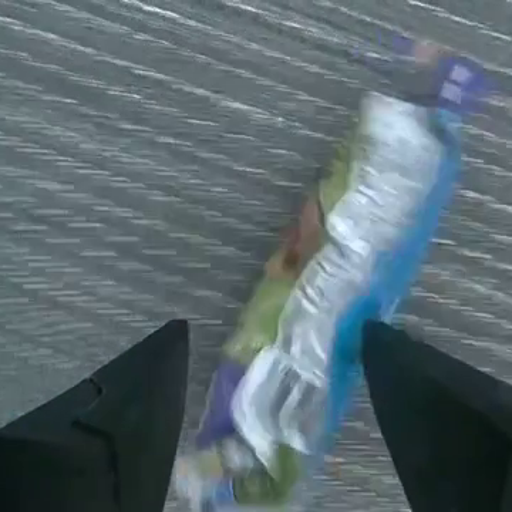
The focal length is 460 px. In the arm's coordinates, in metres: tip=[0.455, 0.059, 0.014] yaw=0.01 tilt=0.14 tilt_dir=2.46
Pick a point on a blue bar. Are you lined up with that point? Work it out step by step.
Blue bar: pixel (349, 297)
Going straight down, the gripper lands at: (278, 337)
Offset right in the image ≈ 0.015 m
Offset up in the image ≈ 0.011 m
Image right, in the arm's axes = (cos(yaw), sin(yaw)) = (cos(0.01), sin(0.01)) = (1.000, 0.010)
Image up, in the arm's axes = (-sin(yaw), cos(yaw)) = (-0.010, 1.000)
Move = offset right × image right + offset up × image up = 0.015 × (1.000, 0.010) + 0.011 × (-0.010, 1.000) = (0.015, 0.011) m
New position = tip + move = (0.455, 0.059) + (0.015, 0.011) = (0.470, 0.070) m
Distance to move = √(0.015² + 0.011²) = 0.019 m
Lined up (within 0.02 m)? 0.019 < 0.02, so yes
